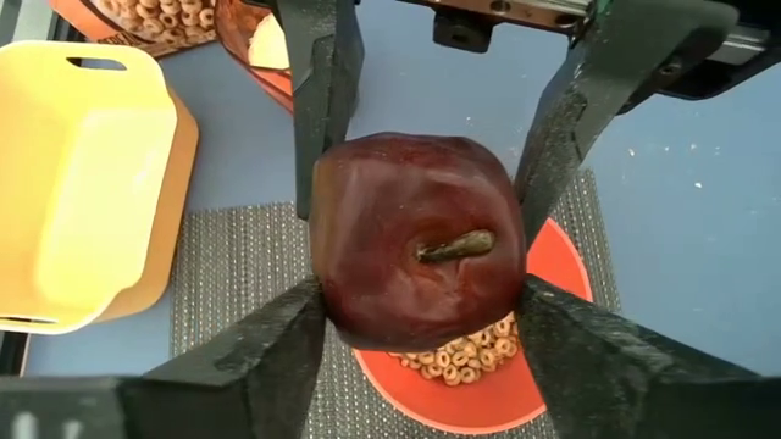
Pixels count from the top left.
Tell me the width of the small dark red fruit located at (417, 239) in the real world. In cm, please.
5.2 cm, roughly.

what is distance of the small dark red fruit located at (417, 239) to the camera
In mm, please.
Approximately 91 mm.

